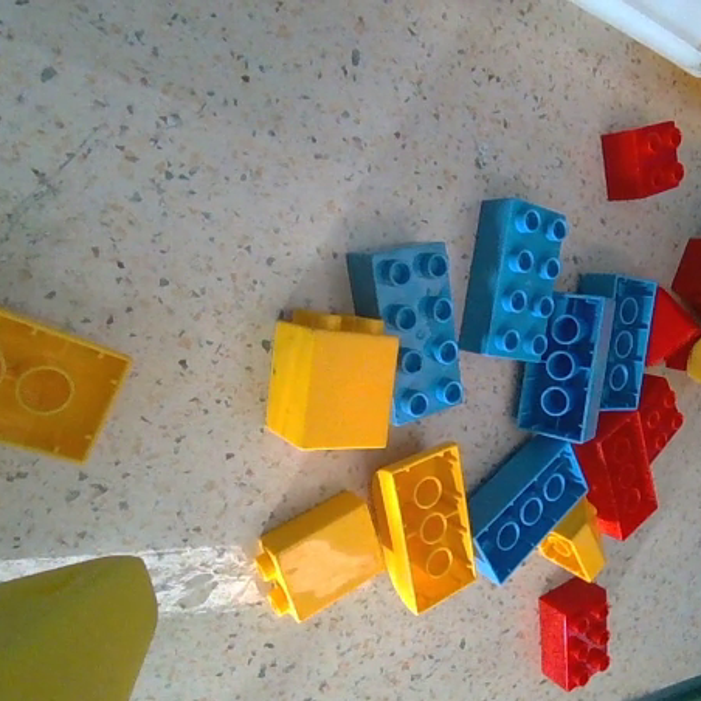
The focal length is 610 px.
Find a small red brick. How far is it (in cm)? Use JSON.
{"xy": [574, 633], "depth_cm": 30.6}
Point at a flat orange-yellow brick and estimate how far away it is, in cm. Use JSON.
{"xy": [24, 380], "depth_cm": 15.2}
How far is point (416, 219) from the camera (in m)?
0.235
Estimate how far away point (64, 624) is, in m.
0.074
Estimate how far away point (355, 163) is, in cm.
21.7
